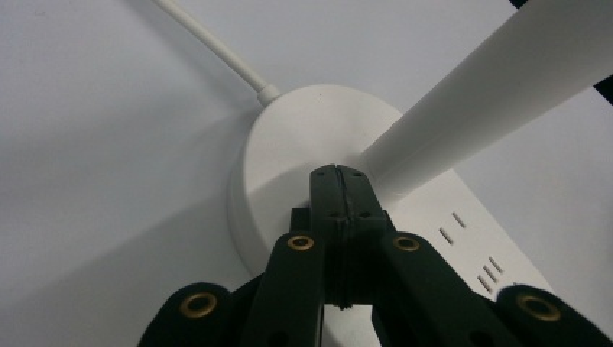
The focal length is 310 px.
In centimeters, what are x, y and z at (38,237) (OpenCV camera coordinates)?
(-8.4, 2.0, 9.7)

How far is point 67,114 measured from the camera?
0.12 m

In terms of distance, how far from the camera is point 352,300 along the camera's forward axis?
2.99 inches

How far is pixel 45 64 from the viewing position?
0.405 feet

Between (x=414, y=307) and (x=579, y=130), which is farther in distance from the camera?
(x=579, y=130)

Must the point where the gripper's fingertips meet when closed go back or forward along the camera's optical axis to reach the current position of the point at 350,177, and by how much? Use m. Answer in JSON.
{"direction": "back", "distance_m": 0.021}

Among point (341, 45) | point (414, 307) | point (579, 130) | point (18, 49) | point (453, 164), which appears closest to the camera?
point (414, 307)

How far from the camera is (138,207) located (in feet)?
0.37

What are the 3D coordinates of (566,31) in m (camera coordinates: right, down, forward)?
(0.048, -0.026, 0.058)

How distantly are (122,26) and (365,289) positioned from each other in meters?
0.16

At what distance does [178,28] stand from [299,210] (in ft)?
0.40

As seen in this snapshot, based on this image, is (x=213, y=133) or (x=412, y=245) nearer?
(x=412, y=245)

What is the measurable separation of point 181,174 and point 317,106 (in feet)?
0.20

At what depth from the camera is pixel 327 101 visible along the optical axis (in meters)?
0.14

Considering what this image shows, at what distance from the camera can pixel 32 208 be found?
0.10m

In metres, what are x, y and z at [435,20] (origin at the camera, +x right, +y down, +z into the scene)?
(0.125, -0.146, 0.298)

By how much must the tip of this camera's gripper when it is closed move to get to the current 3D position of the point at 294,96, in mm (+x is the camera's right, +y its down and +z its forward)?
(-15, -38, 17)

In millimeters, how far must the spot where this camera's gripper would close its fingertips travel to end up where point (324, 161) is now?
14

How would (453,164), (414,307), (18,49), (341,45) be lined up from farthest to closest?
(341,45) > (18,49) > (453,164) > (414,307)

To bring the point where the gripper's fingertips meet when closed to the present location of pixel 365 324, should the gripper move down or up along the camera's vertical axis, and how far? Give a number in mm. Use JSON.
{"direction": "down", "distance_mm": 36}

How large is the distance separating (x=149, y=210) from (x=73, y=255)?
2.6 cm

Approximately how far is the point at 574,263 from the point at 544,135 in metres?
0.13

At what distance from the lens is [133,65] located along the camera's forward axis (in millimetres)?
139

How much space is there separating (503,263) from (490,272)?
0.01 m

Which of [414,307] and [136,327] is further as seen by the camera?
[136,327]

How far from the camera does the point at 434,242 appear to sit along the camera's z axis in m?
0.12

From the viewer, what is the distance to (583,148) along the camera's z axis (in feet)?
1.01
